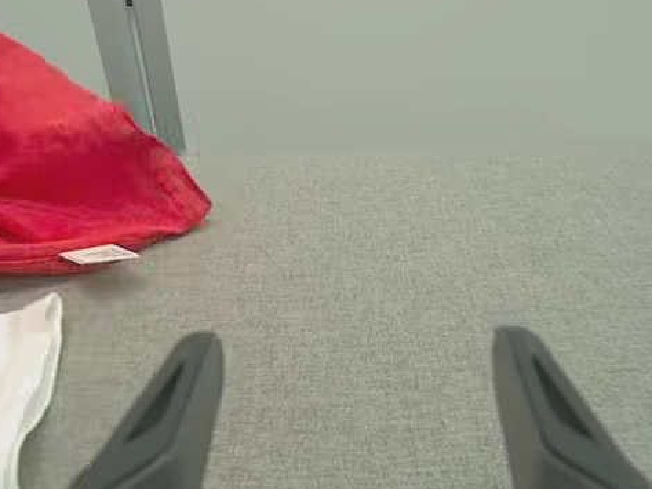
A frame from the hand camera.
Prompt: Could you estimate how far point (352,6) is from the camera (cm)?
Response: roughly 75.1 centimeters

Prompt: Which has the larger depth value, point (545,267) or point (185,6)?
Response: point (185,6)

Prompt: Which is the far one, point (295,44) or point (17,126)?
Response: point (295,44)

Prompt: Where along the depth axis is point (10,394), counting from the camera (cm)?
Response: roughly 25.5 centimeters

